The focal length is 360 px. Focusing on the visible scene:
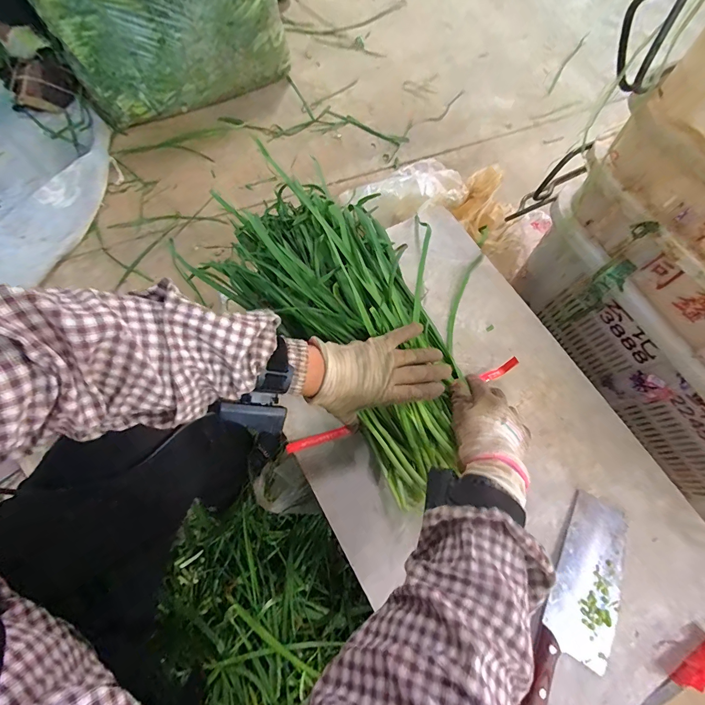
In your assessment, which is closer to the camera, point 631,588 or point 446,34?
point 631,588

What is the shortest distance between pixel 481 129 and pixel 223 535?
128.0 cm

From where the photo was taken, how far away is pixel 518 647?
0.255 metres

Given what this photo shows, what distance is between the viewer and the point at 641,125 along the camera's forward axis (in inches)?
17.03

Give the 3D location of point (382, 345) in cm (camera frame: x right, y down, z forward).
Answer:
(3.6, -0.8, 43.2)

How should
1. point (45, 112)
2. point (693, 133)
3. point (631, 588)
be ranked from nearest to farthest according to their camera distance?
point (693, 133), point (631, 588), point (45, 112)

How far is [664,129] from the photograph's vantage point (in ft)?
1.365

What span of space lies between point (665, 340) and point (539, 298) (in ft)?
0.740

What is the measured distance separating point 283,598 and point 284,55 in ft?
4.619

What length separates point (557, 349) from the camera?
552 mm

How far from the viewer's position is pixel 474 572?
0.277 metres

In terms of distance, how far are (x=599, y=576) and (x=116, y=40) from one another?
4.731ft

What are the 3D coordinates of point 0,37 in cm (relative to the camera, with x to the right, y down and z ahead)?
(-102.9, -92.0, 105.9)

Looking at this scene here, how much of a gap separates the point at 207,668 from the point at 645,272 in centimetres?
81.6

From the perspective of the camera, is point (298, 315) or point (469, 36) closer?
point (298, 315)

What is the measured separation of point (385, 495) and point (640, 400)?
49.8 cm

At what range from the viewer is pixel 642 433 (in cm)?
65.9

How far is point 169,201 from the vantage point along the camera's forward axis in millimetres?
1028

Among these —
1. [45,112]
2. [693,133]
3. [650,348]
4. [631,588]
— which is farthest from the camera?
[45,112]

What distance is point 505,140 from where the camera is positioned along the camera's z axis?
1.176m

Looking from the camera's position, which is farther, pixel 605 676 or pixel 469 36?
pixel 469 36

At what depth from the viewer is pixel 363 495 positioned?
46.3 centimetres

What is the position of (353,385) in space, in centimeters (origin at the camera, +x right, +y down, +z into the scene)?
(0.1, 3.7, 40.8)
